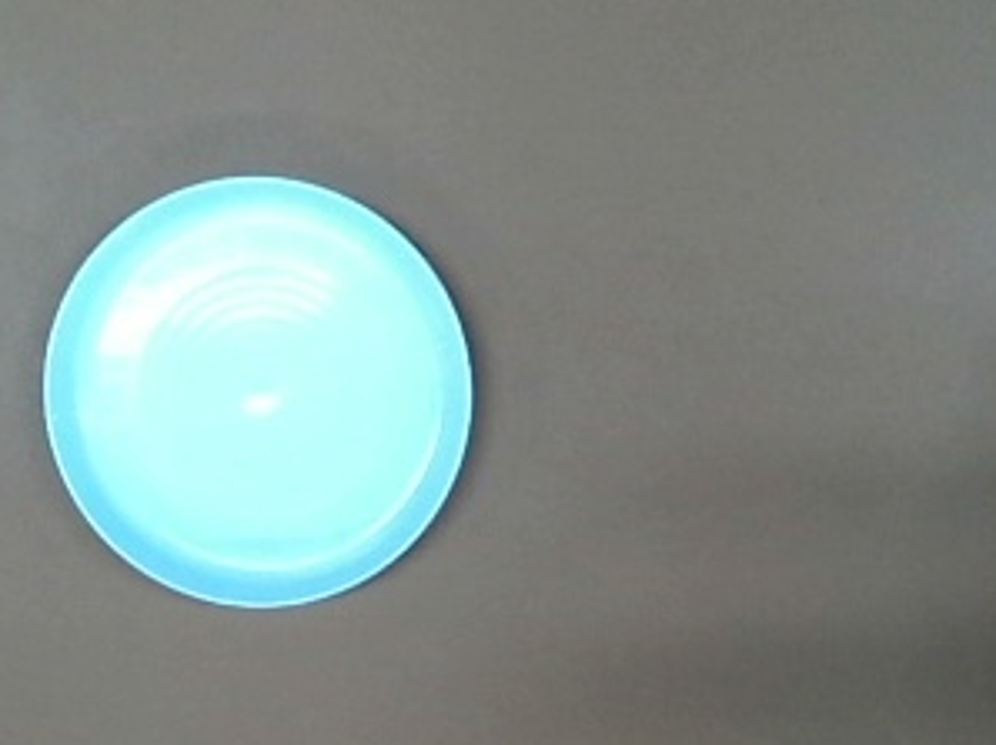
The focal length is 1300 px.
Give me the depth of the blue plate.
A: 56.9 cm
B: 19.1 cm
C: 33.0 cm
Answer: A
Edge to edge, how wide is the blue plate?
A: 18.4 cm
B: 10.0 cm
Answer: A
